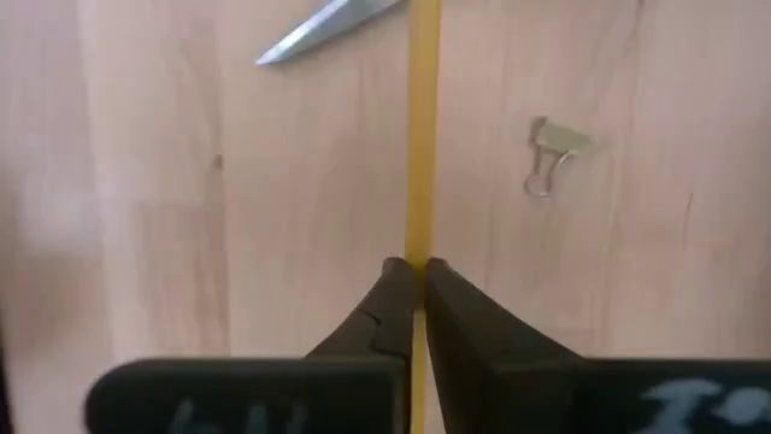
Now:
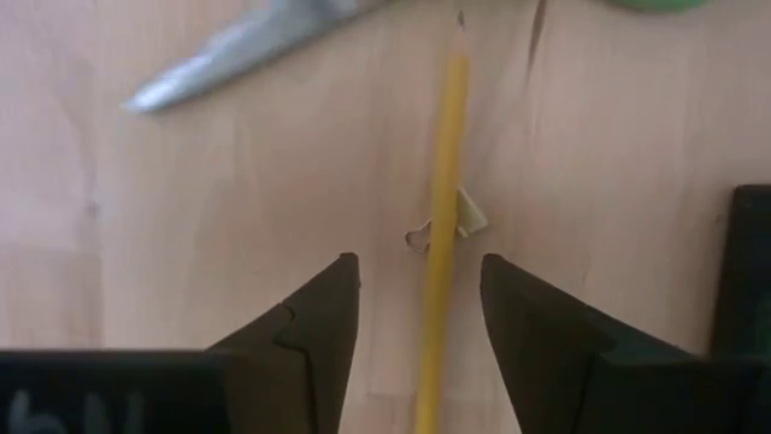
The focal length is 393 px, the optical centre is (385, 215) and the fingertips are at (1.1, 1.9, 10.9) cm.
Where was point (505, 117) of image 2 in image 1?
[614, 55]
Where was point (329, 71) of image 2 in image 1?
[452, 15]
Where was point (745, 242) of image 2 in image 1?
out of view
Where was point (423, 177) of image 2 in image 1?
[540, 121]
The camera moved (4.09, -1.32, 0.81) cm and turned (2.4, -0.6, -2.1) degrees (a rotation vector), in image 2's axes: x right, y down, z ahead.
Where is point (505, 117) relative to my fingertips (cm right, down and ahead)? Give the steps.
Same point in image 1: (614, 55)
Lens distortion: small
Without the rotation = (614, 55) rotated by (-2.4, 0.6, 2.1) degrees = (621, 81)
Parallax in x = 621 - 505 = 116 px
Pixels from centre = 621 - 385 = 236 px
Depth = (focal length * move right - pixels from centre * move ahead) / parallax = (393 * 4.09 - 236 * 0.81) / 116 = (1607.37 - 191.16) / 116 = 1416.21 / 116 = 12.2 cm
Right of the camera = (x - centre x) * depth / focal length = (505 - 385) * 12.2 / 393 = 3.7 cm
Down from the camera = (y - centre y) * depth / focal length = (117 - 215) * 12.2 / 393 = -3.0 cm
Offset = (right, down, depth) - fingertips = (3.7, -3.0, 12.2) - (1.1, 1.9, 10.9) = (2.6, -4.9, 1.3) cm
Would the fingertips close on that exact spot? no
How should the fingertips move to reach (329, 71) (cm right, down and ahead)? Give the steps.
Same point in image 1: (452, 15)
Lens distortion: small
Without the rotation = (452, 15) rotated by (-2.4, 0.6, 2.1) degrees = (462, 38)
Parallax in x = 462 - 329 = 133 px
Pixels from centre = 462 - 385 = 77 px
Depth = (focal length * move right - pixels from centre * move ahead) / parallax = (393 * 4.09 - 77 * 0.81) / 133 = (1607.37 - 62.37) / 133 = 1545 / 133 = 11.6 cm
Right of the camera = (x - centre x) * depth / focal length = (329 - 385) * 11.6 / 393 = -1.7 cm
Down from the camera = (y - centre y) * depth / focal length = (71 - 215) * 11.6 / 393 = -4.3 cm
Offset = (right, down, depth) - fingertips = (-1.7, -4.3, 11.6) - (1.1, 1.9, 10.9) = (-2.8, -6.2, 0.7) cm
Would the fingertips close on that exact spot? no
